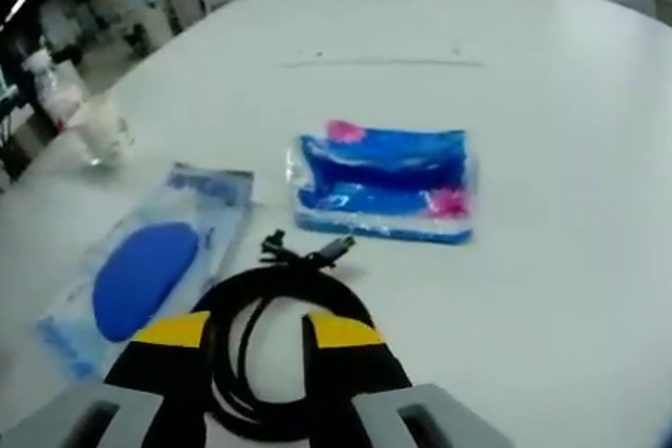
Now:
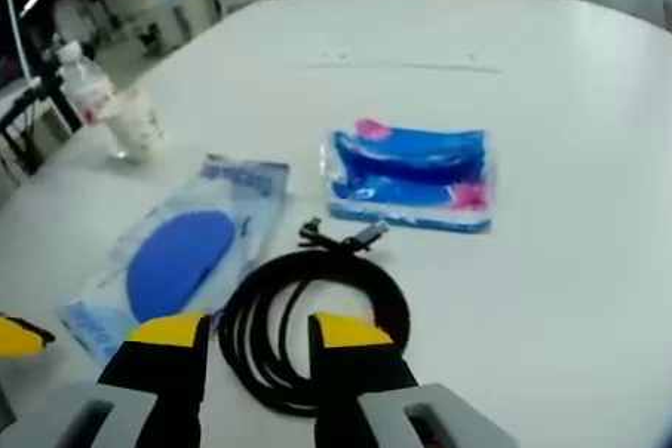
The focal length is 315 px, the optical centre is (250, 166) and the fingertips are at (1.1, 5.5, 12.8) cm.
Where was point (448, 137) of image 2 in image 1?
[427, 137]
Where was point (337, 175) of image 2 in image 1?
[304, 183]
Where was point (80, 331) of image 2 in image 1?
[50, 346]
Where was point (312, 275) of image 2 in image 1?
[274, 292]
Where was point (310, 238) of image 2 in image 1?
[273, 252]
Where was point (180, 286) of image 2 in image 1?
[144, 301]
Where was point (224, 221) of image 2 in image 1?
[188, 233]
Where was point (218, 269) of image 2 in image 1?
[181, 283]
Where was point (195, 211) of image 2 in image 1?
[159, 223]
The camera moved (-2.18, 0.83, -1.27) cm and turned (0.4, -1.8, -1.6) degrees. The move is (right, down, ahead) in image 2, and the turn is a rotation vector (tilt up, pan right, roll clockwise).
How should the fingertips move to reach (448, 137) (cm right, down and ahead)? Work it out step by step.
Same point in image 1: (427, 137)
Lens distortion: too large to triangulate
Estimated depth ≈ 23.5 cm
Right of the camera ≈ 17.3 cm
Down from the camera ≈ -2.6 cm
From the fingertips = (right, down, depth) - fingertips = (17.3, -2.6, 23.5) - (1.1, 5.5, 12.8) = (16.2, -8.1, 10.7) cm
Between the fingers? no
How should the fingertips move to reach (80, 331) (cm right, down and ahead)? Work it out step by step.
Same point in image 1: (50, 346)
Lens distortion: too large to triangulate
Estimated depth ≈ 18.5 cm
Right of the camera ≈ -12.6 cm
Down from the camera ≈ 12.2 cm
From the fingertips = (right, down, depth) - fingertips = (-12.6, 12.2, 18.5) - (1.1, 5.5, 12.8) = (-13.7, 6.7, 5.7) cm
Between the fingers? no
